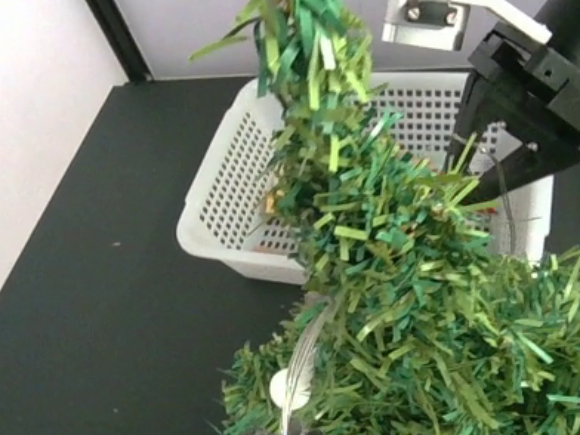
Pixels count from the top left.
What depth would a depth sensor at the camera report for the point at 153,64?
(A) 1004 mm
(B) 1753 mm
A
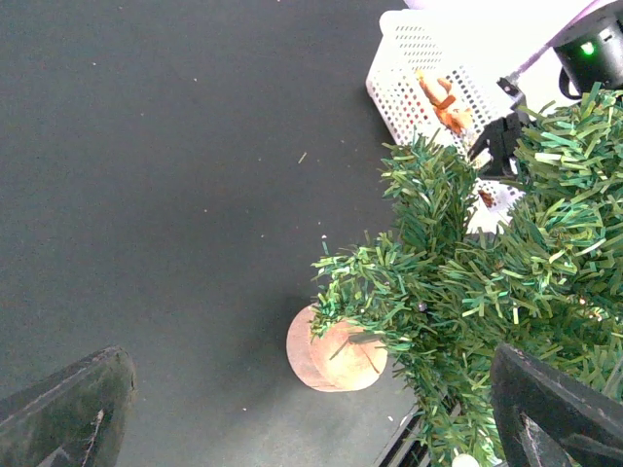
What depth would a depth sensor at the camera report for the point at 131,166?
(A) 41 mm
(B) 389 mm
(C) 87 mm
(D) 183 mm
B
